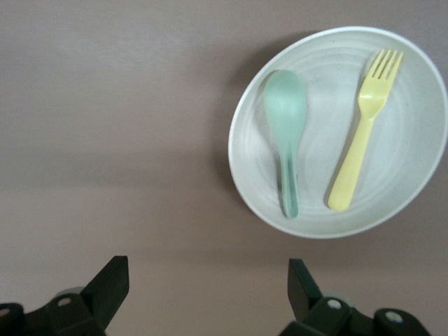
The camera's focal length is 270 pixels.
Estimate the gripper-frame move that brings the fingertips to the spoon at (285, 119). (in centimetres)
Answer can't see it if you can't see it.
6.4 cm to the right, 10.1 cm up and 8.9 cm forward.
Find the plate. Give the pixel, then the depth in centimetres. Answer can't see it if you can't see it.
(414, 174), 27.5 cm
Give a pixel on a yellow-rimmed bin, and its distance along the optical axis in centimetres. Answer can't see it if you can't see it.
can't see it
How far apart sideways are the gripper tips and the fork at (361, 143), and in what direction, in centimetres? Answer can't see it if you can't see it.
14.3 cm to the right.
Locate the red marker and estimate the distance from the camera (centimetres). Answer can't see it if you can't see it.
can't see it
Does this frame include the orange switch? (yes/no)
No.
